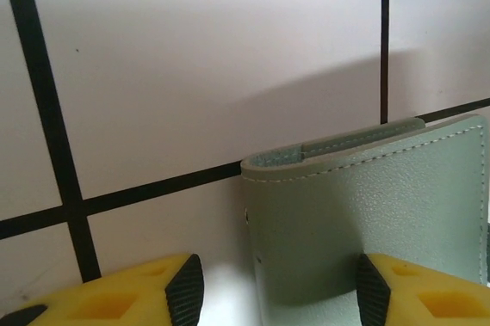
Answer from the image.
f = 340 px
forward gap from the jaw tips along the approach axis to the green cover @ (397, 189)	0.9 cm
the green cover @ (397, 189) lateral displacement from the gripper axis	3.2 cm to the right
